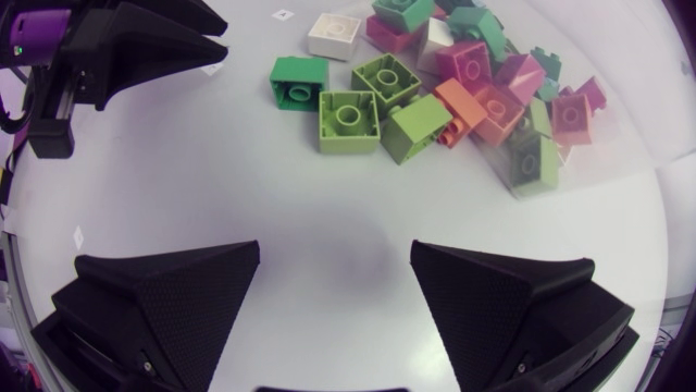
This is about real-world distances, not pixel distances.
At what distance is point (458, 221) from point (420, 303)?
0.053 metres

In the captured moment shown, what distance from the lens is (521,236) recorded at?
0.133m

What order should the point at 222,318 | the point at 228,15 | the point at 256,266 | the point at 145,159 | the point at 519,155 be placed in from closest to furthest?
the point at 222,318
the point at 256,266
the point at 519,155
the point at 145,159
the point at 228,15

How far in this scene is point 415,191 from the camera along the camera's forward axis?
0.141 meters

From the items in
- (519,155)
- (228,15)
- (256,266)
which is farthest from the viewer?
(228,15)

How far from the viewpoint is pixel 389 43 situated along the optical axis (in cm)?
15.8

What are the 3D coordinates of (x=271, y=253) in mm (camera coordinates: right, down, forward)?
(-37, 38, 129)

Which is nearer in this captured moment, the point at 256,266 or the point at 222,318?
the point at 222,318

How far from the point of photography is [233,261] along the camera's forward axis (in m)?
0.077

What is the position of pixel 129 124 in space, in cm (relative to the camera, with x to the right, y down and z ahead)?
(-18.2, -5.2, 15.5)

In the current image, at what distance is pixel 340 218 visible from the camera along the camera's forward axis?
13.6cm

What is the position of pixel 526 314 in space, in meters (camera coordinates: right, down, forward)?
(0.039, 0.027, 0.035)

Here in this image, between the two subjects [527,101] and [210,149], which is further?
[210,149]

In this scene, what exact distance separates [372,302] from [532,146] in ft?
0.424

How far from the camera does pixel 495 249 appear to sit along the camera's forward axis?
0.131 m

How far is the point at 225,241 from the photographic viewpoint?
0.427 ft

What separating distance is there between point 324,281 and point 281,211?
0.149ft

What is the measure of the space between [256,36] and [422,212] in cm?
19.5

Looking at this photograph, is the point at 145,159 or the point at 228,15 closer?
the point at 145,159

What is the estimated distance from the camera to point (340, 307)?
0.398 feet

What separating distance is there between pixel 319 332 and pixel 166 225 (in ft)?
0.377

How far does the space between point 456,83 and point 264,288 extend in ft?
0.535

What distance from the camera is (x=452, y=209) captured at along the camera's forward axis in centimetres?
13.8
